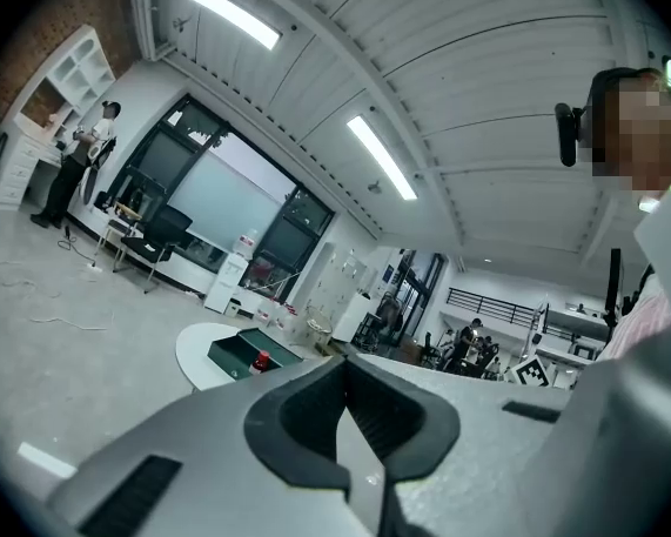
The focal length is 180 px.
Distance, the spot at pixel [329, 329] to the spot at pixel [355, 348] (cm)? Around 114.1 cm.
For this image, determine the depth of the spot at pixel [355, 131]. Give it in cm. Its depth is about 154.3 cm.
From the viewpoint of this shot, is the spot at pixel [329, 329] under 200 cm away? No
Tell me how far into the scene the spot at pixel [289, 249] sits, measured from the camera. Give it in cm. Roughly 345.2 cm from the viewpoint.
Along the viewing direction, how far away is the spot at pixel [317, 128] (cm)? Approximately 218.2 cm.
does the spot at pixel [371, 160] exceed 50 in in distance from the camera Yes
